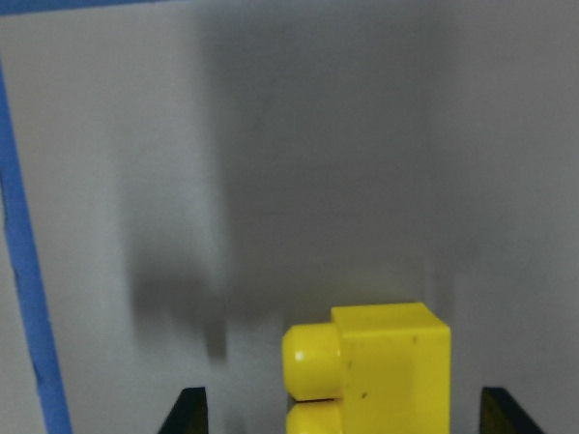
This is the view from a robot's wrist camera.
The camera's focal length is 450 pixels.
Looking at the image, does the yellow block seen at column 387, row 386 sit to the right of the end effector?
Yes
